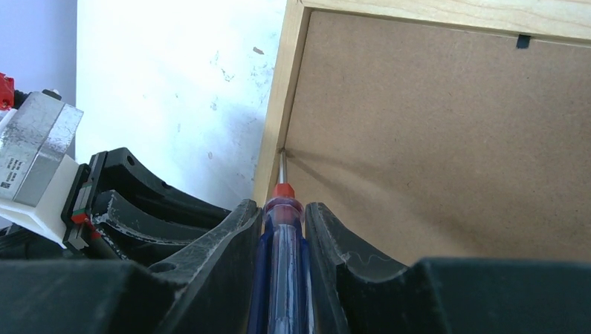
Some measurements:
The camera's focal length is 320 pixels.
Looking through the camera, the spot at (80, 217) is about eighteen centimetres away.
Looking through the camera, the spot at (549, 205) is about fourteen centimetres away.
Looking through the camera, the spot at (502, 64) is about fourteen centimetres away.
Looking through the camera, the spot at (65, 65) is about fifty-two centimetres away.
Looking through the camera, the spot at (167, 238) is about twenty centimetres away.
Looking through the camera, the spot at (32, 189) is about fifteen centimetres away.
